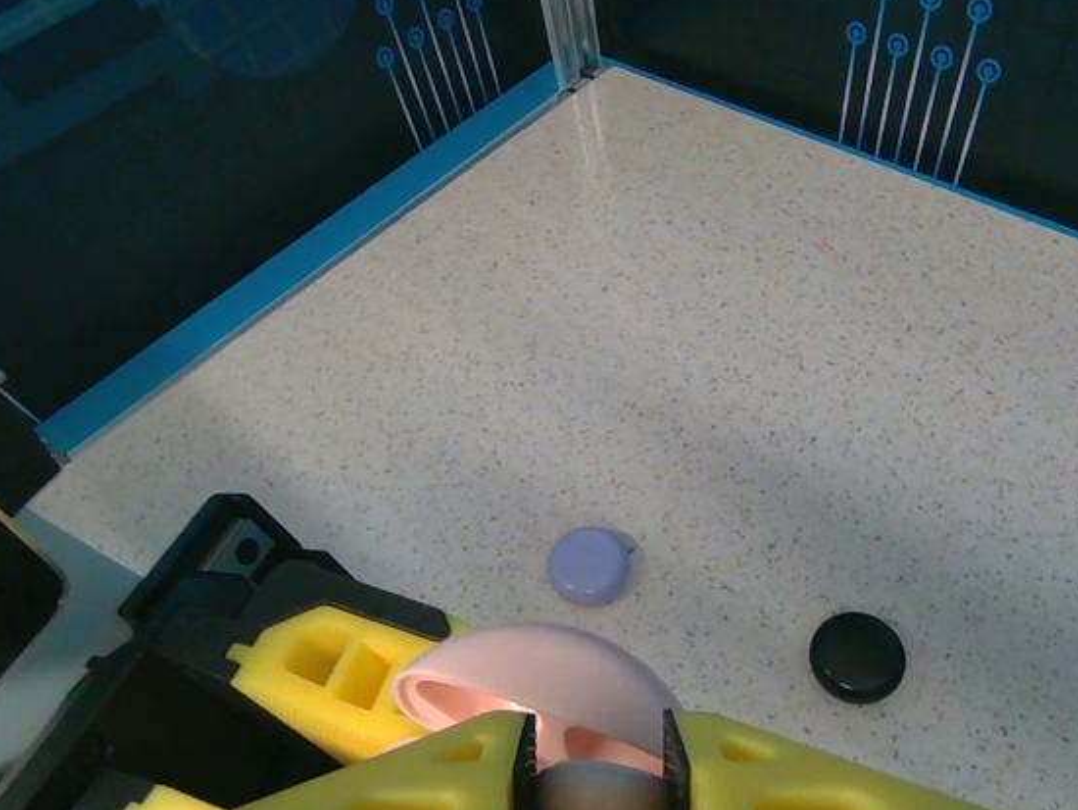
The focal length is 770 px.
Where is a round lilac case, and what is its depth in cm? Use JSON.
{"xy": [592, 567], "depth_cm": 45.7}
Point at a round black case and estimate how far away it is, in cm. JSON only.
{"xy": [857, 658], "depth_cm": 40.4}
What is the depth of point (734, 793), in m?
0.069
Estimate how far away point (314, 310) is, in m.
0.652
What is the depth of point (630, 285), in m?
0.610
